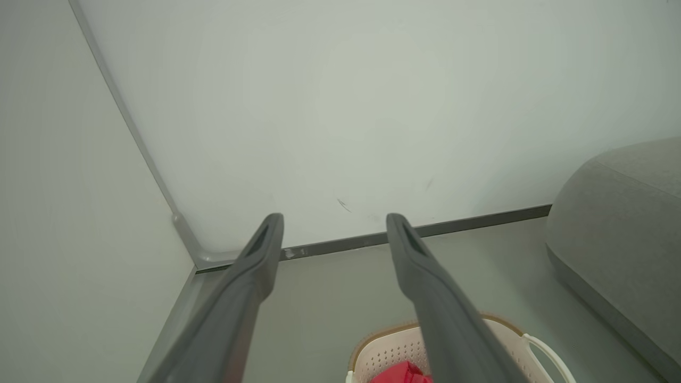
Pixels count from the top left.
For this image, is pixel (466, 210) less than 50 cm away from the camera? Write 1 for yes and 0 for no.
0
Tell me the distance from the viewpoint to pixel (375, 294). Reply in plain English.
From where the picture was taken, pixel (375, 294) is about 73.5 cm away.
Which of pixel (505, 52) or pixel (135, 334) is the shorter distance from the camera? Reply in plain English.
Comparing pixel (505, 52) with pixel (135, 334), the nearer to the camera is pixel (135, 334).
